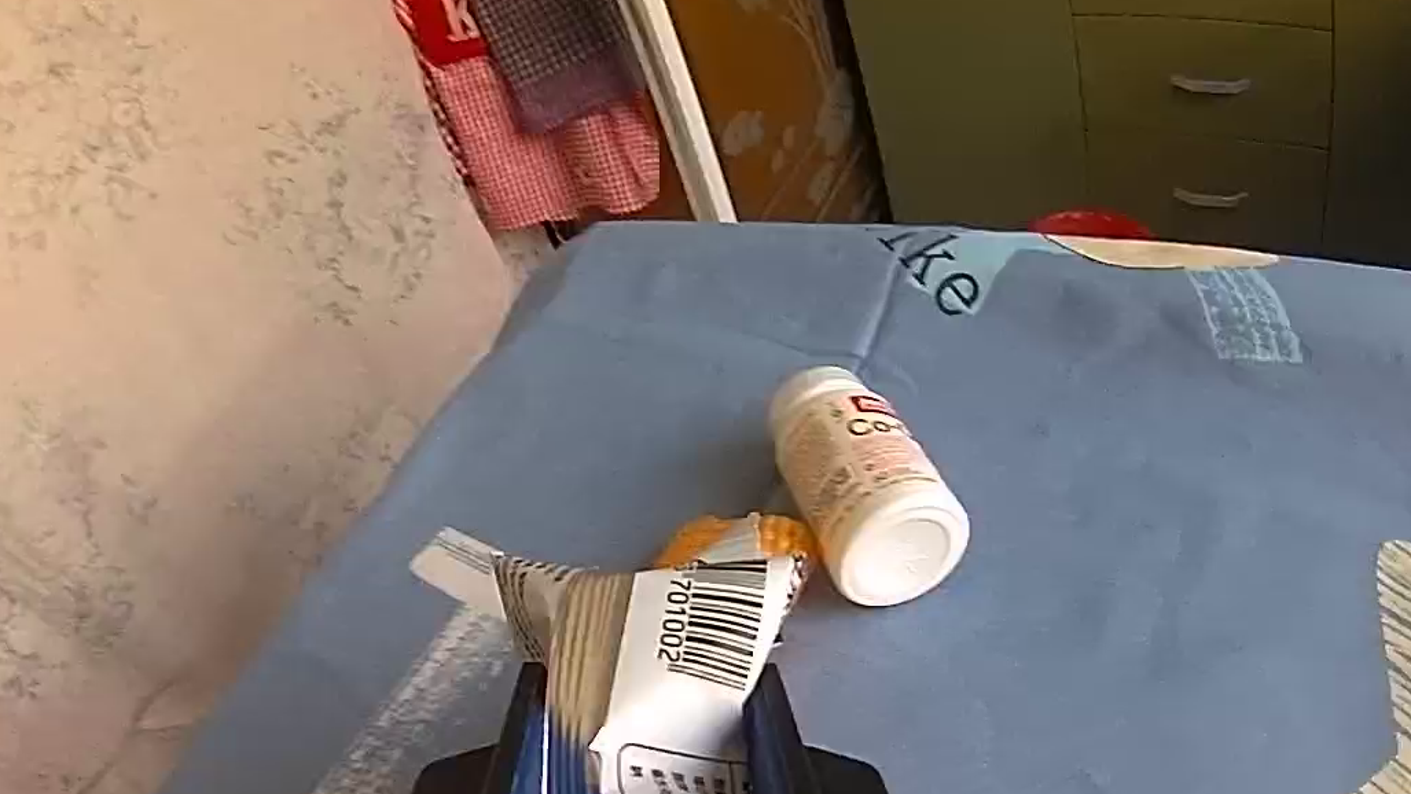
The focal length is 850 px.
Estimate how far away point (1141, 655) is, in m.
0.225
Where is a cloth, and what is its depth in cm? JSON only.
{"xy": [1329, 559], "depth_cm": 21.3}
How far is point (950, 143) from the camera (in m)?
1.399
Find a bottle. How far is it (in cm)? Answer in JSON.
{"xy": [886, 522], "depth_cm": 24.6}
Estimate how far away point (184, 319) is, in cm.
79.5
